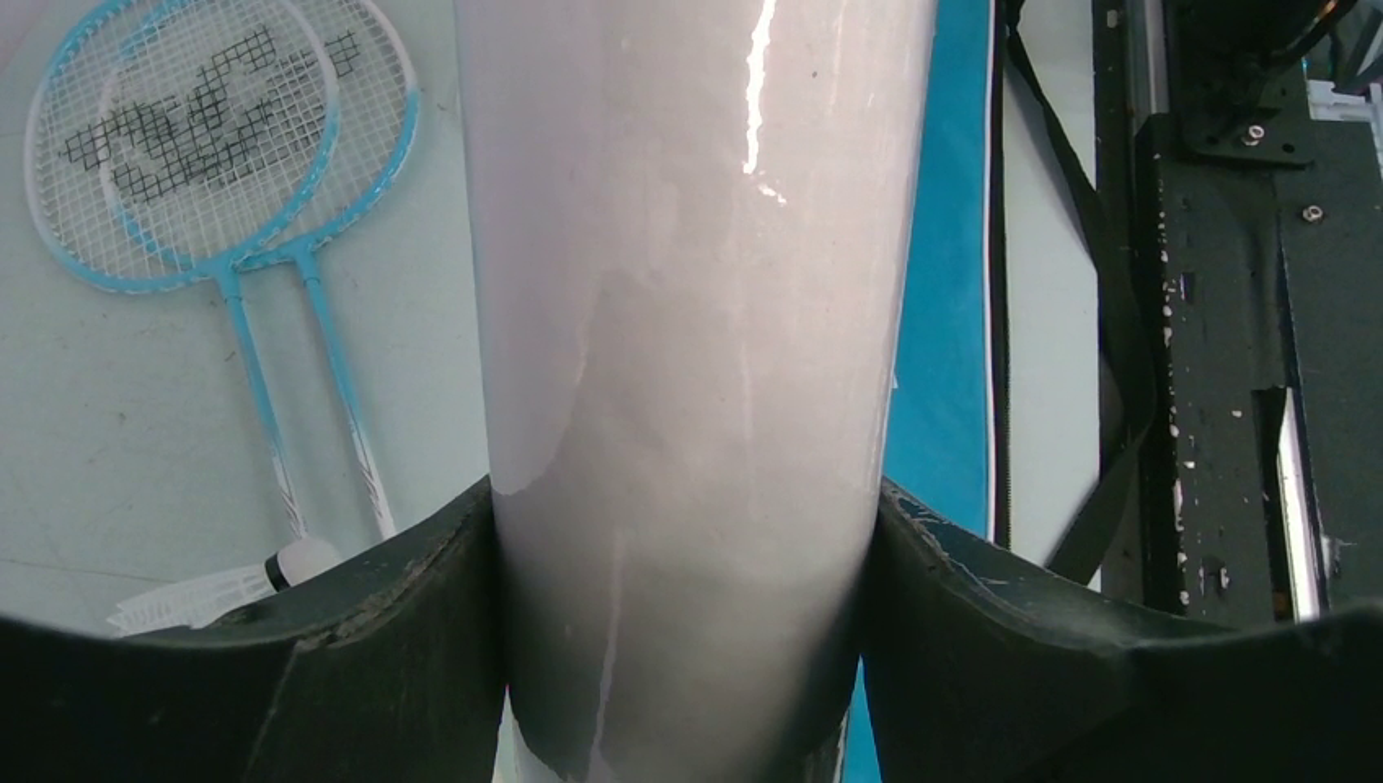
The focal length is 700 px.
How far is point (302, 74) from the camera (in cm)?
43.2
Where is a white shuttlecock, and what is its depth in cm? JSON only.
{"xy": [189, 602], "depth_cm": 28.8}
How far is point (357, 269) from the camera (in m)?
0.40
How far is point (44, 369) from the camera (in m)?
0.38
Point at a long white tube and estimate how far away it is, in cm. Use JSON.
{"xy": [693, 131], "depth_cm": 7.6}
